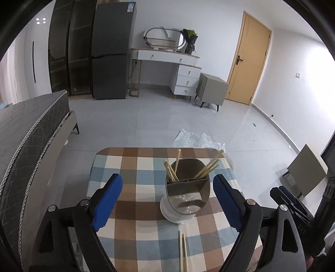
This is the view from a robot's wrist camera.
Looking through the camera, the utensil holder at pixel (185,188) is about 30.1 cm away.
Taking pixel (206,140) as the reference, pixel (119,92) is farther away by 44.4 cm.
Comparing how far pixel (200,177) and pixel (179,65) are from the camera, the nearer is pixel (200,177).
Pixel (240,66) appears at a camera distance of 199.3 cm.
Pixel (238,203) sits 7.1 cm from the camera.
